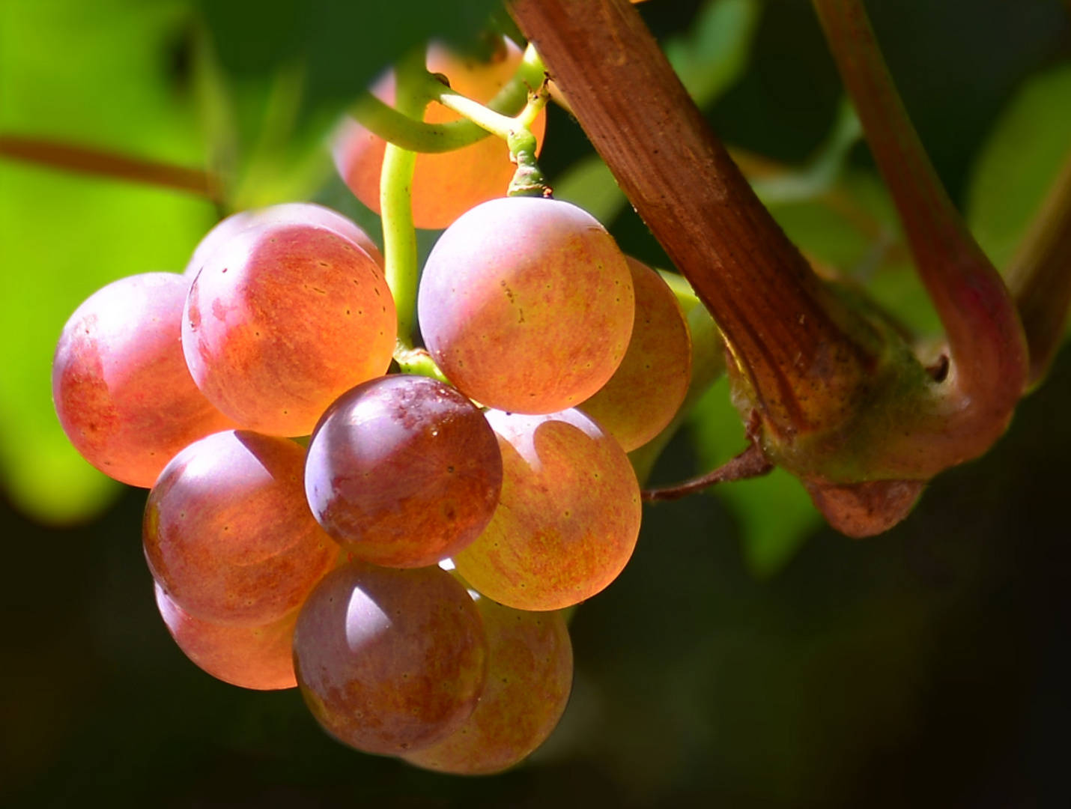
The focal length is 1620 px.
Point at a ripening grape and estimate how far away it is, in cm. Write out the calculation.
Pixel: (527, 304)
Opposite edges: (473, 208), (580, 401)
Size in pixels = √((580 - 473)² + (401 - 208)²) = 221 px
Actual size ≈ 1.7 cm
Depth = focal length × actual size / size in pixels = 1620 × 1.7 / 221 = 12.5 cm
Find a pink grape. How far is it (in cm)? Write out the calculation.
Pixel: (287, 325)
Opposite edges: (201, 389), (375, 263)
Size in pixels = √((375 - 201)² + (389 - 263)²) = 215 px
Actual size ≈ 1.7 cm
Depth = focal length × actual size / size in pixels = 1620 × 1.7 / 215 = 12.8 cm
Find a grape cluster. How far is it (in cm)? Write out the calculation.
Pixel: (383, 460)
Opposite edges: (54, 391), (636, 511)
Size in pixels = √((636 - 54)² + (511 - 391)²) = 594 px
Actual size ≈ 4.9 cm
Depth = focal length × actual size / size in pixels = 1620 × 4.9 / 594 = 13.4 cm
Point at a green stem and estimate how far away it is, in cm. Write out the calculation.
Pixel: (403, 201)
Opposite edges: (398, 346), (411, 52)
Size in pixels = √((411 - 398)² + (346 - 52)²) = 294 px
Actual size ≈ 2.5 cm
Depth = focal length × actual size / size in pixels = 1620 × 2.5 / 294 = 13.8 cm
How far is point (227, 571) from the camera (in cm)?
13.4
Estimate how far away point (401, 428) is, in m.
0.12
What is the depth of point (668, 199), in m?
0.13
